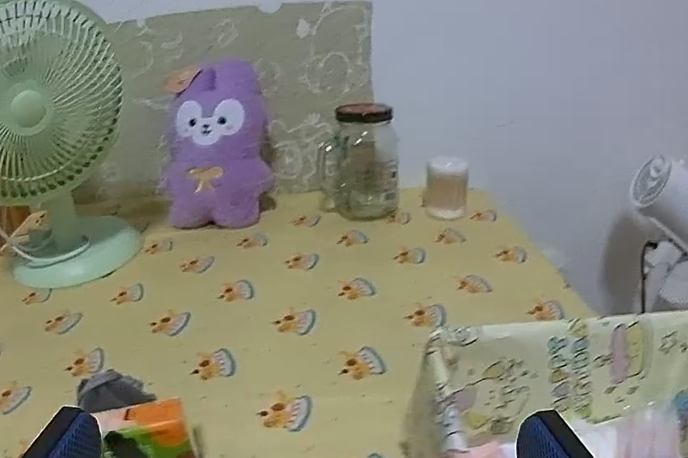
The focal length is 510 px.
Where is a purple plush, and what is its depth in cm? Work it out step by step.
Location: (218, 177)
Endpoints: (170, 143), (261, 143)
Size in pixels = 261 - 170 = 91 px
True size ~ 11.9 cm
Distance = focal length * true size / size in pixels = 510 * 11.9 / 91 = 66.7 cm
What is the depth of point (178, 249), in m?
0.597
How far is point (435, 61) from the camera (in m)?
0.655
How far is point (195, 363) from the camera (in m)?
0.400
